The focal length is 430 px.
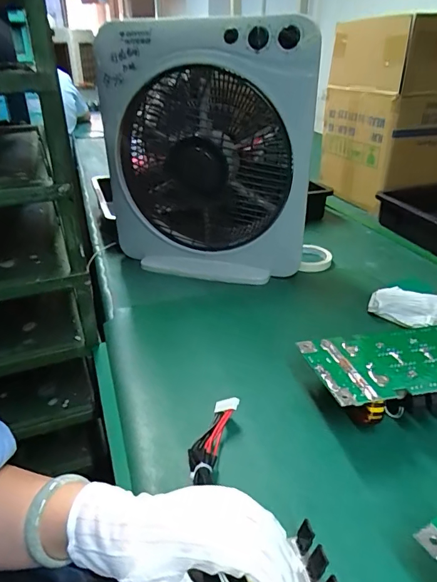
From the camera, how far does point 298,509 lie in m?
0.430

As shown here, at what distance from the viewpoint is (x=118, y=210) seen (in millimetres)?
839

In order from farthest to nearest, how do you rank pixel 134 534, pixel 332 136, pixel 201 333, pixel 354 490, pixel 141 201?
pixel 332 136
pixel 141 201
pixel 201 333
pixel 354 490
pixel 134 534

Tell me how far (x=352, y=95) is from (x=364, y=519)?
0.950 metres

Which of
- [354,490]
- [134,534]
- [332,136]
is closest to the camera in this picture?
[134,534]

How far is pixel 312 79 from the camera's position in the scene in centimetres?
60.0

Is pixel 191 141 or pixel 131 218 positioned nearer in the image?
pixel 191 141

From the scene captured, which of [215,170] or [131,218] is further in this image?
[131,218]

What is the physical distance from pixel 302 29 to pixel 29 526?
63.2cm

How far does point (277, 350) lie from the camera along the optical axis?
624 millimetres

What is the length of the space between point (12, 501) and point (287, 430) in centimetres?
28.6

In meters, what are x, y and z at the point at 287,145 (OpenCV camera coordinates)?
(0.110, -0.233, 0.684)

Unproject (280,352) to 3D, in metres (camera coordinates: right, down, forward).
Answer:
(0.090, 0.089, 0.618)

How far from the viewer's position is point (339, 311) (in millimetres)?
714

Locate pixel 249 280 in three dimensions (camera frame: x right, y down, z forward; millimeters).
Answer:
(58, -19, 794)

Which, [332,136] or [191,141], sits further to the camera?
[332,136]

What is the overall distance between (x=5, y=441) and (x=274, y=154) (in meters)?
0.551

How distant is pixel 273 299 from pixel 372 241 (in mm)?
326

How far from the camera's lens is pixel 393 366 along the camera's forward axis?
505 millimetres

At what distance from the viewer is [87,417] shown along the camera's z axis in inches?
27.08

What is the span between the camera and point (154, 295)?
779 mm

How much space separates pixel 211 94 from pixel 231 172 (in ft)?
0.397

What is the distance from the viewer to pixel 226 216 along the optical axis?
81.3 cm
